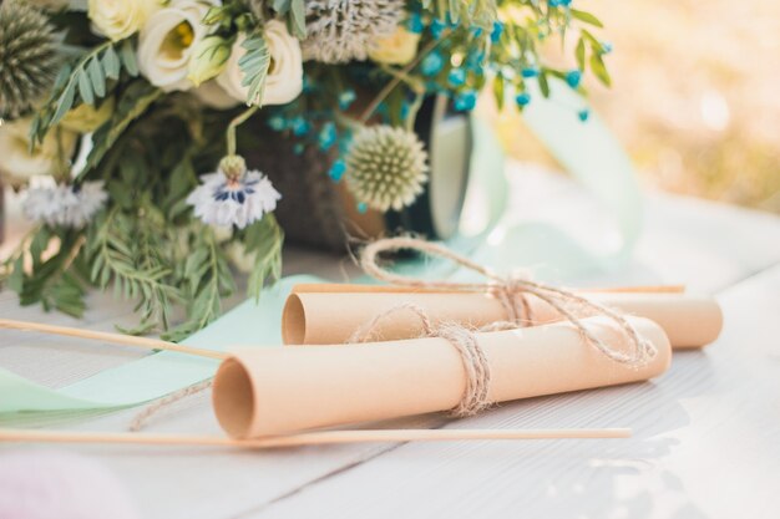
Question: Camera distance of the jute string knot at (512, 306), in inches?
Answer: 24.5 inches

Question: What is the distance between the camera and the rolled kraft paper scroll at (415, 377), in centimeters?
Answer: 53.5 centimeters

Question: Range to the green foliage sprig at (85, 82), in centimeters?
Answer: 62.3 centimeters

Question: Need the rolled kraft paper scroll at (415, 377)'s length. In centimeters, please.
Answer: 20.3 centimeters

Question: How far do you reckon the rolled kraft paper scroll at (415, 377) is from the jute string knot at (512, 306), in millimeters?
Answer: 105 millimeters

